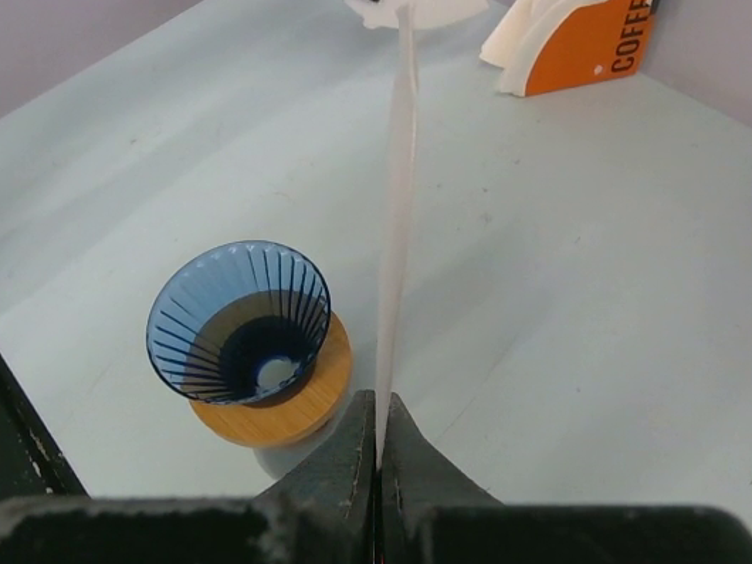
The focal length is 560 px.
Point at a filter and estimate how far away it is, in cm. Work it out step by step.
Location: (239, 321)
Edge pixels: (238, 242), (238, 402)
Span in pixels = 402 - 242 = 160 px
Actual span ≈ 9.3 cm
Depth = focal length × actual span / span in pixels = 560 × 9.3 / 160 = 32.5 cm
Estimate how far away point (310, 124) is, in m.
0.631
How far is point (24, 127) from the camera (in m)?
0.678
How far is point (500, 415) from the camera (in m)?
0.449
